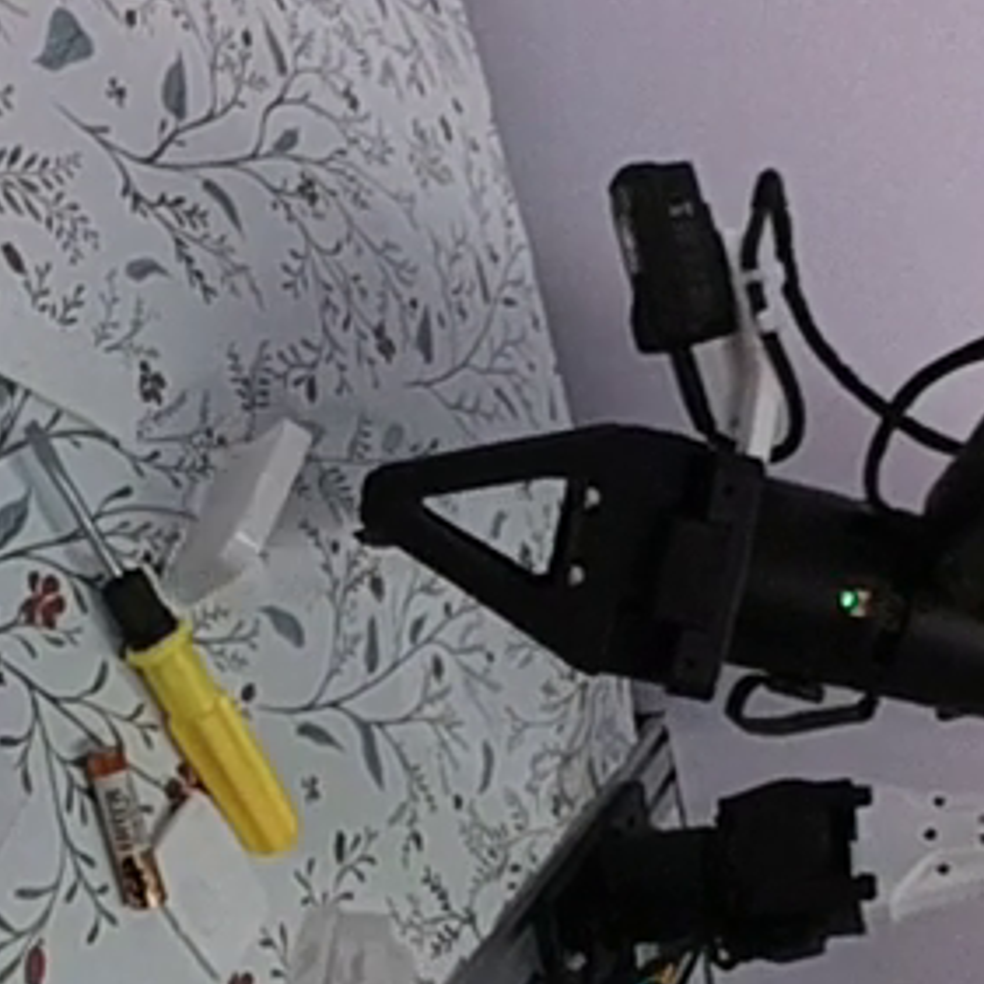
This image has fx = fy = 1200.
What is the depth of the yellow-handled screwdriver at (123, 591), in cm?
34.5
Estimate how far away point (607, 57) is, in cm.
72.6
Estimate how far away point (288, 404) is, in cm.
42.1
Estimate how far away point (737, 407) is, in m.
0.318
